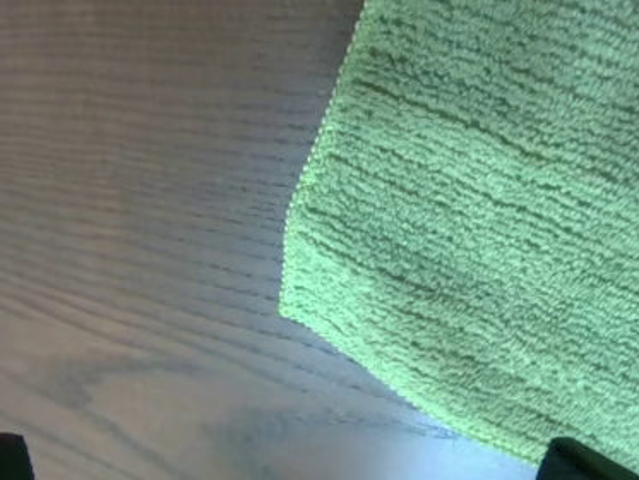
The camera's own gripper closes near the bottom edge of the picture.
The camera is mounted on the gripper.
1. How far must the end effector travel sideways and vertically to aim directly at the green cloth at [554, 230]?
Right by 6.8 centimeters, up by 2.1 centimeters
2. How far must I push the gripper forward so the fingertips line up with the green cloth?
5.5 centimeters
